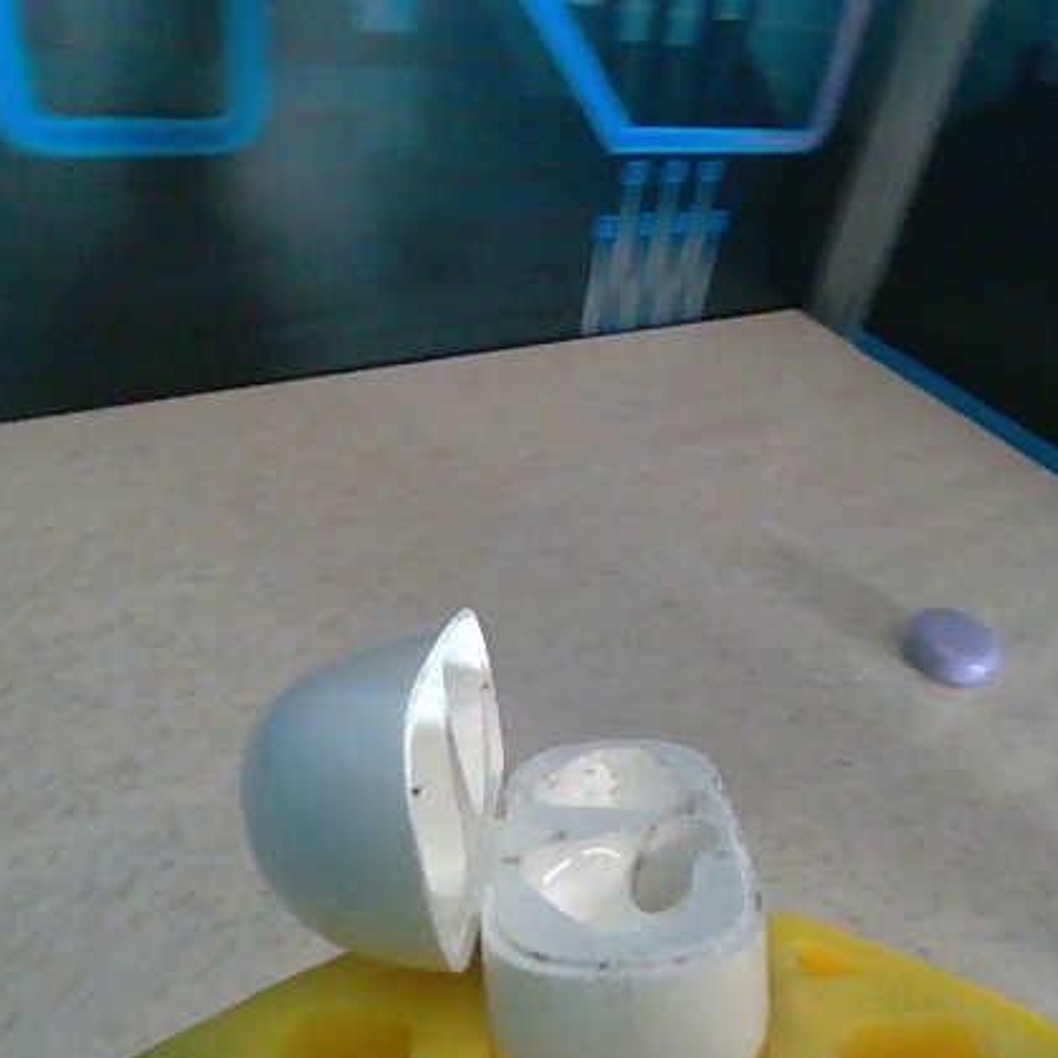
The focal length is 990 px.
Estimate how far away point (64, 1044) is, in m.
0.306
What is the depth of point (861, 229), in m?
0.877
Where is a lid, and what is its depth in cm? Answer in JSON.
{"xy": [375, 760], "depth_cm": 6.4}
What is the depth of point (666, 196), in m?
0.749
